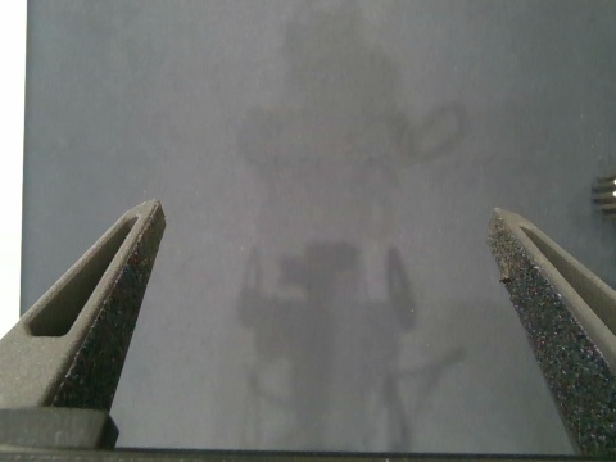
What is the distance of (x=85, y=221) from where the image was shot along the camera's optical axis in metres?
0.34

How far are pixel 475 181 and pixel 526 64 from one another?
0.10m

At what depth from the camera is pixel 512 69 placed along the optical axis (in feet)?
1.07

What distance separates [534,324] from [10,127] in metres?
0.41

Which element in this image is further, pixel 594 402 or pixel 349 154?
pixel 349 154

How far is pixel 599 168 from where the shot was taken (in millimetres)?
323

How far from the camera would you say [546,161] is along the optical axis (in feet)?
1.06

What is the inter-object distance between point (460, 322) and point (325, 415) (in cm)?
12.8

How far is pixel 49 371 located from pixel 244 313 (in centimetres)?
26.8

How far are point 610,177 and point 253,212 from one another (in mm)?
271

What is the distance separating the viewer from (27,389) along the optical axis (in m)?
0.07

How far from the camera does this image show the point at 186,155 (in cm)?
33.6

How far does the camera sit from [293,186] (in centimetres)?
33.3

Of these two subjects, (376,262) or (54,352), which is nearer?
(54,352)

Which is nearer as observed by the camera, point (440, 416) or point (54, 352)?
point (54, 352)

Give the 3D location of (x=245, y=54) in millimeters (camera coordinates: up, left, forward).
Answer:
(144, 51, 336)

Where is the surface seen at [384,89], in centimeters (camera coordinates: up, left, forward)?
(11.2, -6.0, 33.1)

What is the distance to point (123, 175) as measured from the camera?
338mm

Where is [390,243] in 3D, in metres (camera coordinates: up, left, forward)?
(-0.010, -0.064, 0.329)

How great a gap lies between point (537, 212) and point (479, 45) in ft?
0.45

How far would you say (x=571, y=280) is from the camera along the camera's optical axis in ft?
0.33
